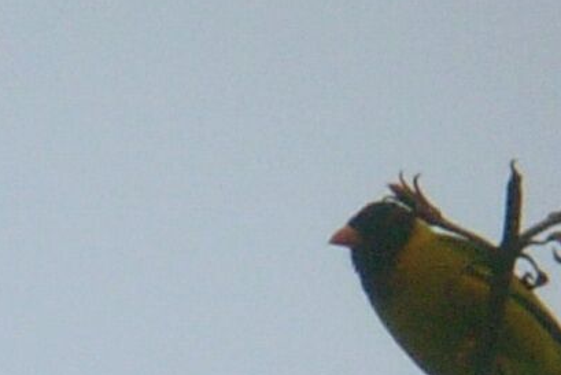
The range from the camera to the curled twig at x=430, y=209 is 70.6 cm.
